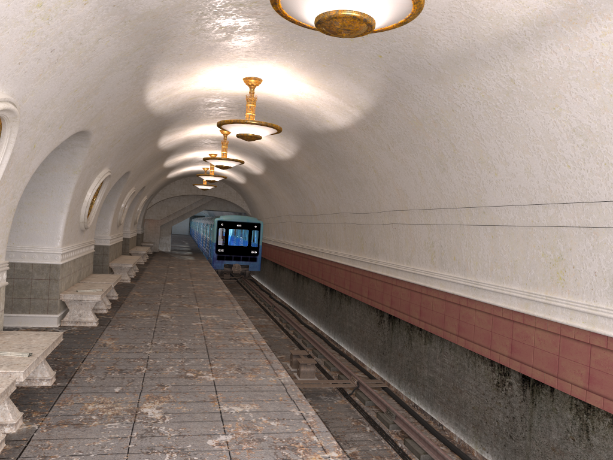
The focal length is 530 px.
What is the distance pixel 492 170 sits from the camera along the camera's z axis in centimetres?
614

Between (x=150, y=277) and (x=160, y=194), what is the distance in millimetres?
11401

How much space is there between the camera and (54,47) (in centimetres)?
418

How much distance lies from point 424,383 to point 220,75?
5.72 meters

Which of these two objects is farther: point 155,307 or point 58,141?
point 155,307

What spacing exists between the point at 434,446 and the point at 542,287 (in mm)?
2394

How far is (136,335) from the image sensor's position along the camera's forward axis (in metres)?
8.01

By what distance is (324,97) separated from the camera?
8.24m

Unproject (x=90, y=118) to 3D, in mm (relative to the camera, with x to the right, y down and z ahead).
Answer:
(-2664, -1375, 6536)

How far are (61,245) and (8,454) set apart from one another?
16.1ft

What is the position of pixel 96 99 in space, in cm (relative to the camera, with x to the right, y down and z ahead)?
(-243, -151, 614)

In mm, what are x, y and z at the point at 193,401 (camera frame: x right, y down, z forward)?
(-1115, 1688, 5244)

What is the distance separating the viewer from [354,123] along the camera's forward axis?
8569 millimetres

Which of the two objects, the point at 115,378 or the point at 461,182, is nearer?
the point at 115,378

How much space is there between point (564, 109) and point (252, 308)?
14.8 meters

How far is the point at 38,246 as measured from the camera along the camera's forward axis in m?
8.14

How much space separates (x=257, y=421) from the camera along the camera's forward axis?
4811 mm

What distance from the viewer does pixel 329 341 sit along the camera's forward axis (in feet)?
43.6

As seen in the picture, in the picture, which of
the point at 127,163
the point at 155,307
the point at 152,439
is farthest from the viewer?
the point at 127,163

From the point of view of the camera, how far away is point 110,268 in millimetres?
14543

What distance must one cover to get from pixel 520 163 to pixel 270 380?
3648 millimetres

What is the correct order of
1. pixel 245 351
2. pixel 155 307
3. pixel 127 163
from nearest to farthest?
1. pixel 245 351
2. pixel 155 307
3. pixel 127 163

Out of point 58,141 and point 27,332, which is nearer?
point 27,332
